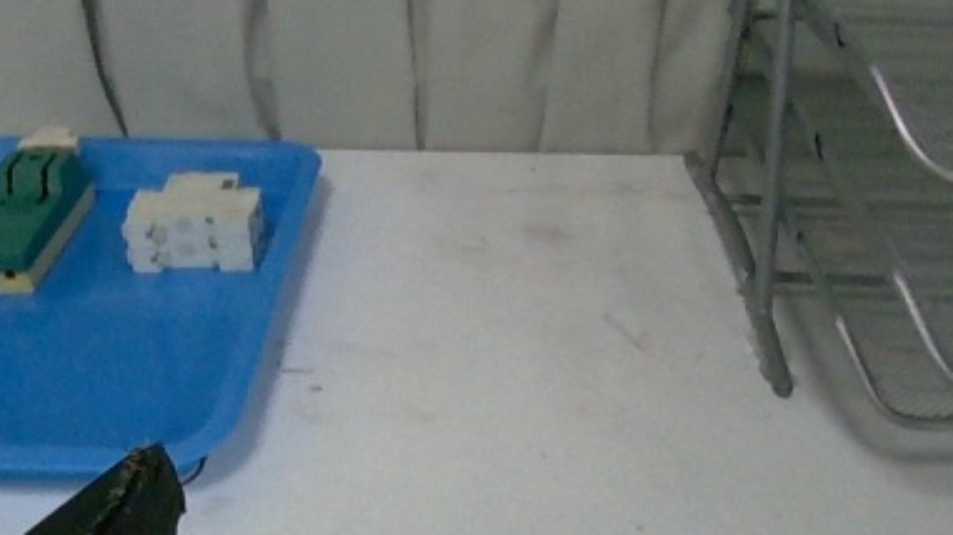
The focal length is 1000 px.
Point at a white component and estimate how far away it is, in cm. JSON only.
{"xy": [201, 221], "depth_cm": 60.2}
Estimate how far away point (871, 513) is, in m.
0.452
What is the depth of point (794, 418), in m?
0.508
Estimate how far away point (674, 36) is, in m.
0.701
